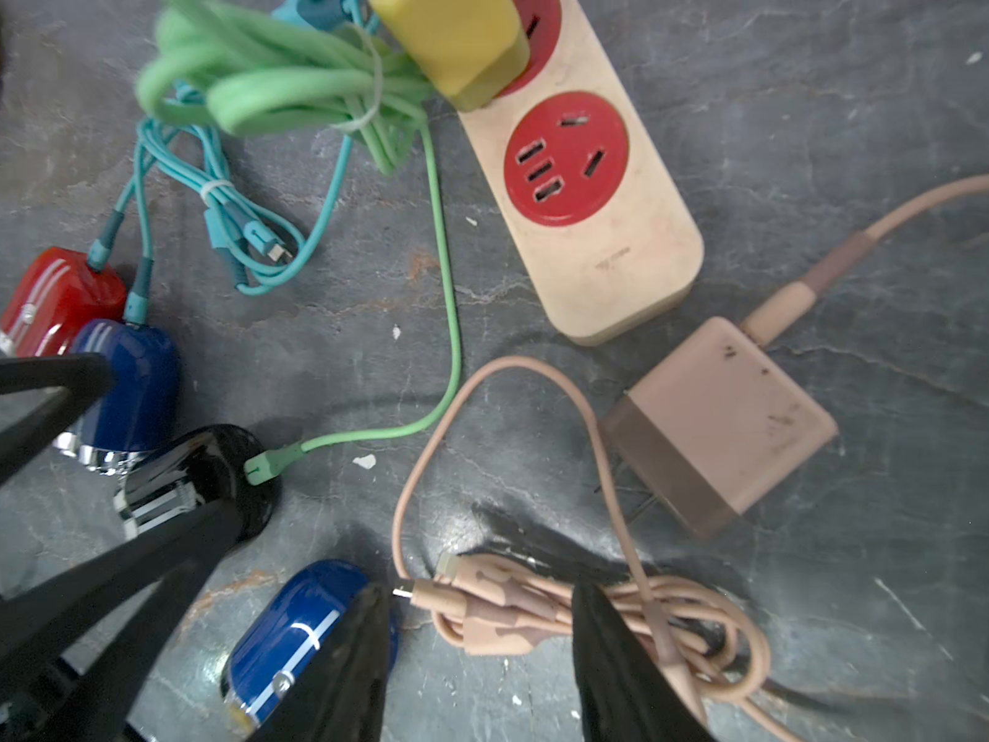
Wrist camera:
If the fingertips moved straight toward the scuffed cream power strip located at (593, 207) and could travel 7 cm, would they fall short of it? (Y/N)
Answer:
Y
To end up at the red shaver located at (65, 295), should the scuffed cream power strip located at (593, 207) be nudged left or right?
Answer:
left
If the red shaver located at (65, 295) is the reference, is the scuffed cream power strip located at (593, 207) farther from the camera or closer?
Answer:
closer
